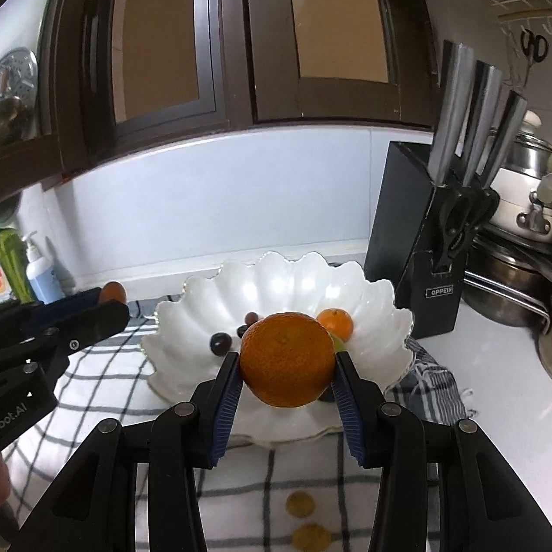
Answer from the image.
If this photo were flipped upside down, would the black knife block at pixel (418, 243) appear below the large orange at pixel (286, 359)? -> yes
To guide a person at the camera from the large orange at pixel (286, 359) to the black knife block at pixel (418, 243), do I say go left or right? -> right
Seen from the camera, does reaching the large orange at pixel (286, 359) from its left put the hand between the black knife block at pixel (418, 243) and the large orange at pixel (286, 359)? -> no
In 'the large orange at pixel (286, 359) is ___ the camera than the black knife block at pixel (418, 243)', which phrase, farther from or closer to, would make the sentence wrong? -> farther from
